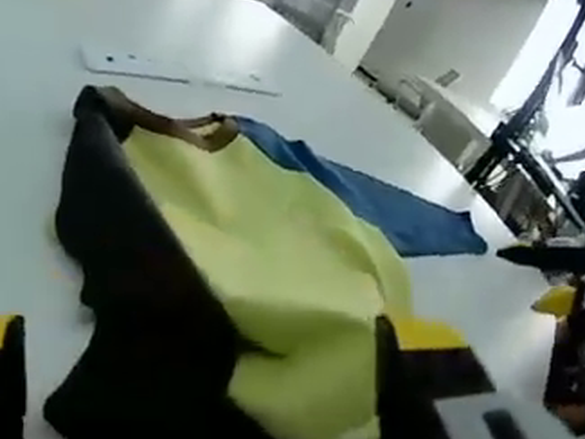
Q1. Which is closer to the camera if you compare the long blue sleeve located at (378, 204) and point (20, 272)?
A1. point (20, 272)

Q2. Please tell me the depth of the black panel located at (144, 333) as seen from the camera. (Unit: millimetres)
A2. 171 millimetres

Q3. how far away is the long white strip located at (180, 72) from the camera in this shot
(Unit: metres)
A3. 0.41 metres

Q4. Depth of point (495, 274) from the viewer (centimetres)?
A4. 53 centimetres

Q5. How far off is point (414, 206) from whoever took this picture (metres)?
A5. 0.51 metres

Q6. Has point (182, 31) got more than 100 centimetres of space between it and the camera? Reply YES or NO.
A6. NO

